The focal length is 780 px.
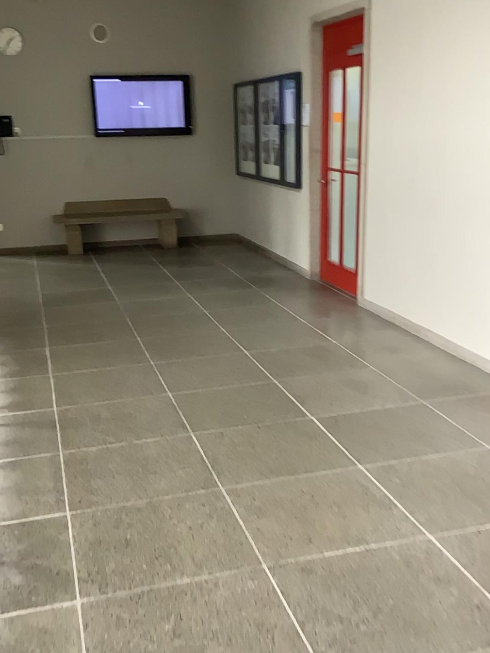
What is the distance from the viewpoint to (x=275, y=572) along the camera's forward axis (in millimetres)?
2831

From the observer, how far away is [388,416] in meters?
4.28

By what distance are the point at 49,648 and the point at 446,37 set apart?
4256 millimetres

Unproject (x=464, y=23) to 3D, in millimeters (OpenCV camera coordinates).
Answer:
(1334, -1838, 4796)

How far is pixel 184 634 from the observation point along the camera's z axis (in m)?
2.50

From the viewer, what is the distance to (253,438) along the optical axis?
4.07 meters

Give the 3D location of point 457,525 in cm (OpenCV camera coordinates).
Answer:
(87, 81, 313)

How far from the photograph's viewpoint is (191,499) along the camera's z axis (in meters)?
3.42

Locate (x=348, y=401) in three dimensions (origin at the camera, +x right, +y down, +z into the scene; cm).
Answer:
(60, 44, 452)

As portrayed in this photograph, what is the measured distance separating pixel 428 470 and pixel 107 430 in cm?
173

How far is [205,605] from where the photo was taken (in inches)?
104

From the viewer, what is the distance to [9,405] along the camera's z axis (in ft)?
15.3

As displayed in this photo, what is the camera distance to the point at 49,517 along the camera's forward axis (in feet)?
10.8

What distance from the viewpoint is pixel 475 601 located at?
262 centimetres
